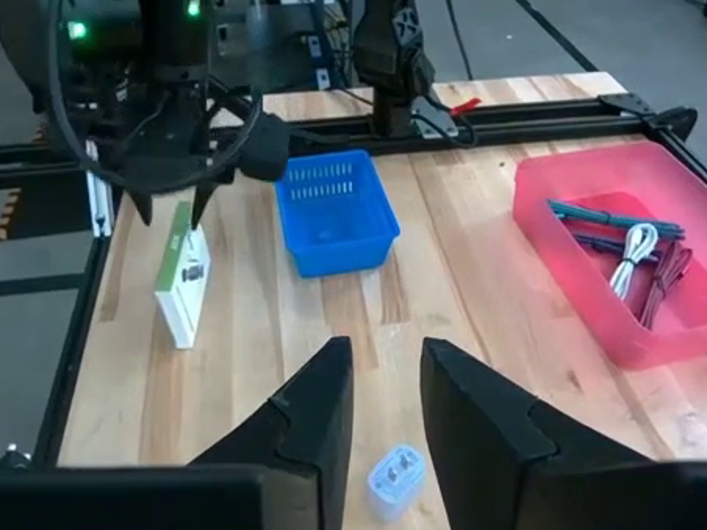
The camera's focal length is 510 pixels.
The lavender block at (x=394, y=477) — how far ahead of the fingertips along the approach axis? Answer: About 7.5 inches
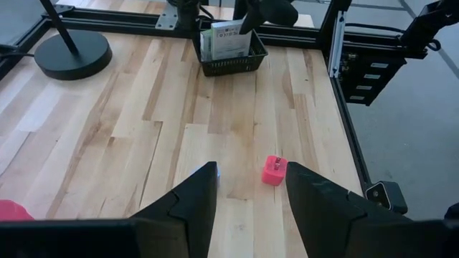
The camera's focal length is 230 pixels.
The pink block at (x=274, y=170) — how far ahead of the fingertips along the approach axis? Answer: About 9.1 inches
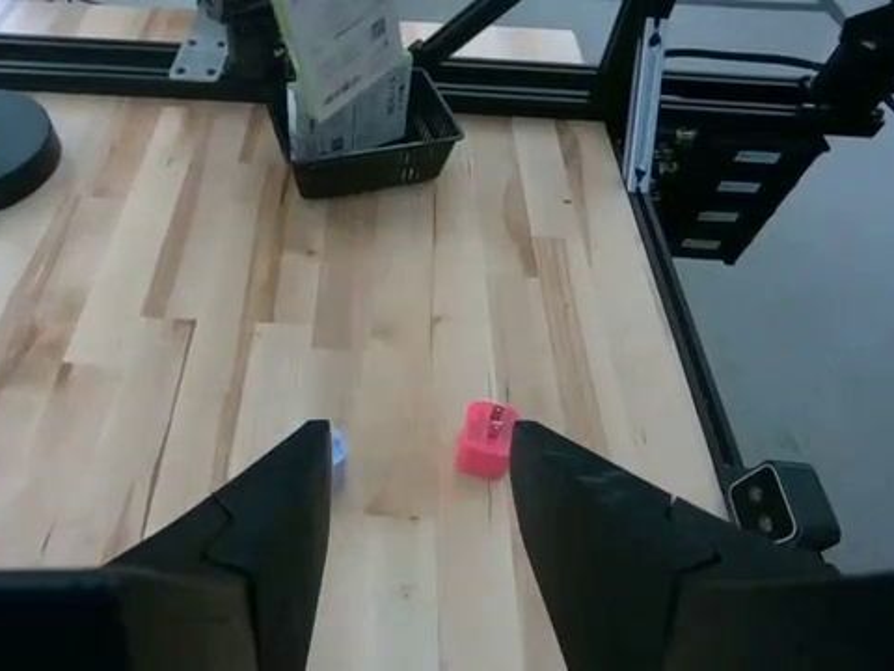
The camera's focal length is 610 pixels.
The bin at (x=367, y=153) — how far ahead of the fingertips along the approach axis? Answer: About 16.6 inches
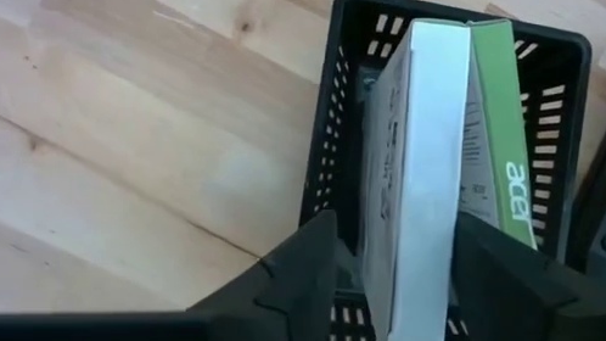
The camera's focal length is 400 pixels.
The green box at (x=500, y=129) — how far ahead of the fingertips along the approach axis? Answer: About 1.2 inches
